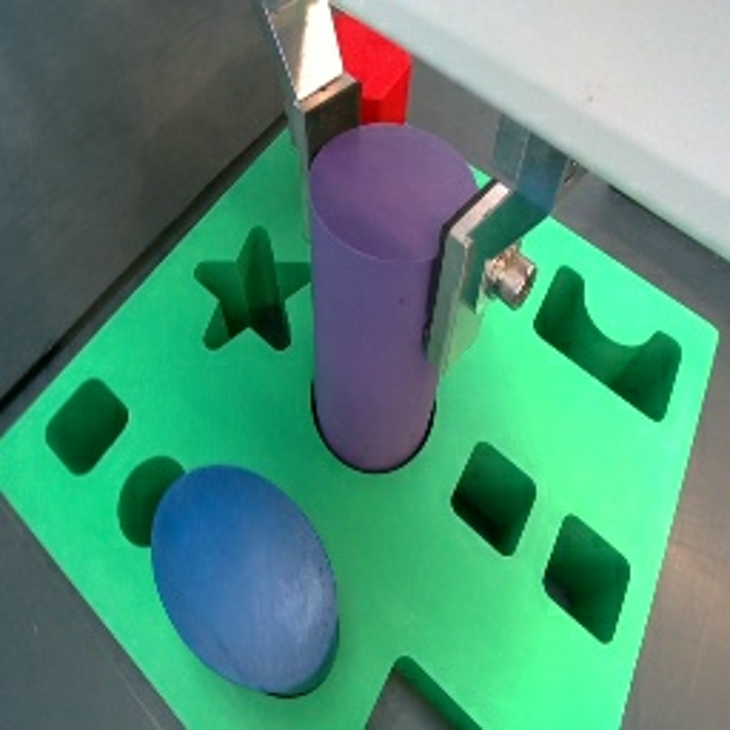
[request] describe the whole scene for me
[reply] A metal two-finger gripper is holding a purple cylinder at a round hole in a green shape-sorting board on a dark grey surface. A blue oval piece sits in the board near the bottom left, and a red object is partly visible behind the gripper. Several other cutouts, including a star and some rounded squares, are empty.
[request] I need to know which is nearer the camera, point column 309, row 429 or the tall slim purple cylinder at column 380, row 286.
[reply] tall slim purple cylinder at column 380, row 286
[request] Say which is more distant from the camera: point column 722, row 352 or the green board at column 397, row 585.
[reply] point column 722, row 352
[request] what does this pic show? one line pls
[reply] A gripper holding a purple cylinder in a green shape-sorter board, with a blue oval piece nearby and a red object behind.
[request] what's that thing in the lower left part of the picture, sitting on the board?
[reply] It's a blue oval block.
